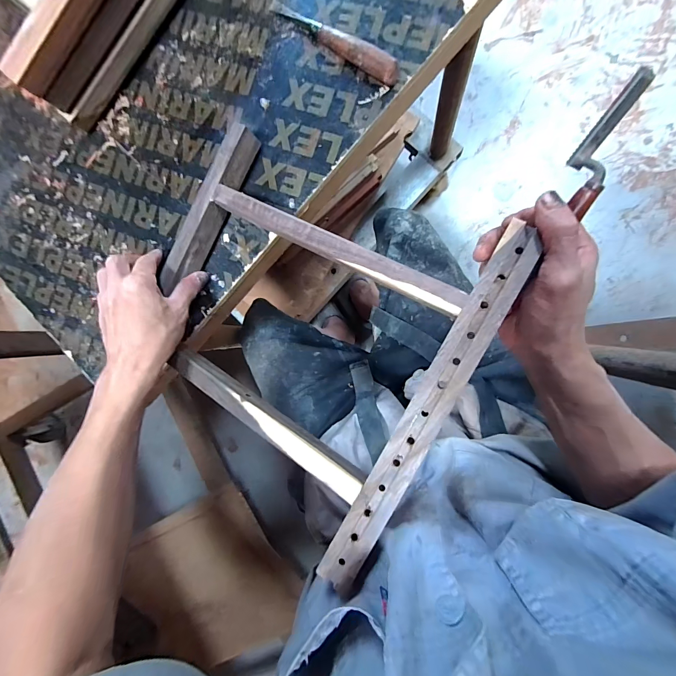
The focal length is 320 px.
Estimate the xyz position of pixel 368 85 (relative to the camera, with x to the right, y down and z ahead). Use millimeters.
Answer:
(33, -273, 350)

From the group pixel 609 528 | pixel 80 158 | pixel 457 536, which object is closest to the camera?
pixel 609 528

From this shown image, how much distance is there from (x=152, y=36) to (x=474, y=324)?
1.626ft

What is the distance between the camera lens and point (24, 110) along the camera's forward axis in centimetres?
41.6

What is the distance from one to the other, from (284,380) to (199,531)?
2.500 ft

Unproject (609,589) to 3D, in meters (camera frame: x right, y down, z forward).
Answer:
(0.164, 0.153, 0.196)

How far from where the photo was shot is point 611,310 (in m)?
0.941

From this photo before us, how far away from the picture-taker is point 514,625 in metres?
0.204

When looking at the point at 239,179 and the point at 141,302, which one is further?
the point at 239,179

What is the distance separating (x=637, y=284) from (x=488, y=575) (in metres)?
1.043

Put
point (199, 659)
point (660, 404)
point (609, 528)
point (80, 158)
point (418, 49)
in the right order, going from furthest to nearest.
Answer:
point (199, 659), point (660, 404), point (80, 158), point (418, 49), point (609, 528)

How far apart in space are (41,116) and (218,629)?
4.128 feet

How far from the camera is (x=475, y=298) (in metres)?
0.250

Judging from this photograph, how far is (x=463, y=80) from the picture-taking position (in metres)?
0.582

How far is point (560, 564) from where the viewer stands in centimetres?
22.1

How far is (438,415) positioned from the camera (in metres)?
0.253

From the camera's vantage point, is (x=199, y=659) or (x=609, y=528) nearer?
(x=609, y=528)

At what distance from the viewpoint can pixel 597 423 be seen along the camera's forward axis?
27.2cm

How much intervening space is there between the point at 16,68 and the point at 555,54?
126.6cm

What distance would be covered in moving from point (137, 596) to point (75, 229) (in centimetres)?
111.5

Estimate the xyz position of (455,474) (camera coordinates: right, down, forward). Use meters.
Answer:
(0.122, 0.142, 0.338)

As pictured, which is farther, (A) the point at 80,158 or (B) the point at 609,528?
(A) the point at 80,158

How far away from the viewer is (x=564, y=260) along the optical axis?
0.741ft
